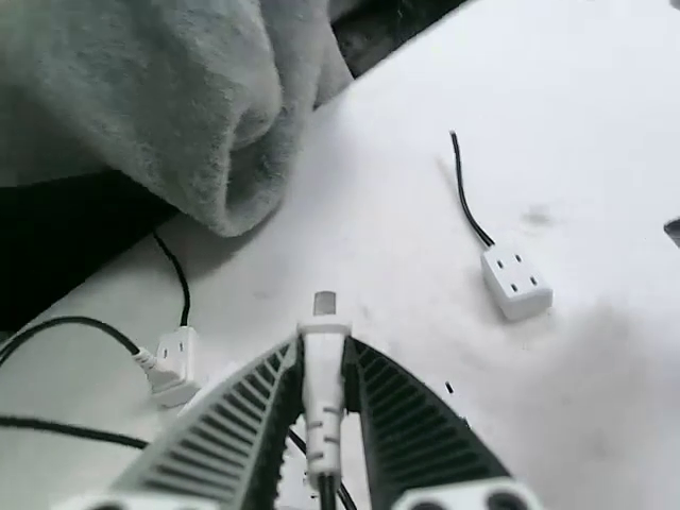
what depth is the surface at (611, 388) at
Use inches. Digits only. 9.8
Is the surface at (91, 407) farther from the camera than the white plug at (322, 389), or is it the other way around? surface at (91, 407)
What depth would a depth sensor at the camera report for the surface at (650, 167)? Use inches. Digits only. 12.8
